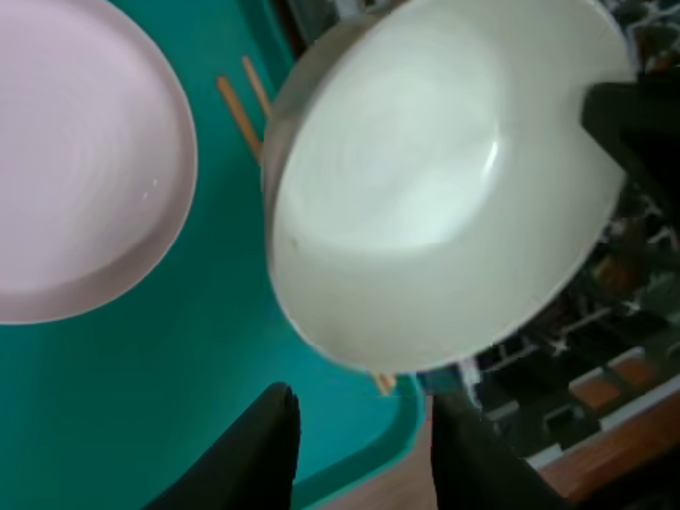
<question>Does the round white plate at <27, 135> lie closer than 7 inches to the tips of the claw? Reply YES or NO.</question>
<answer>NO.</answer>
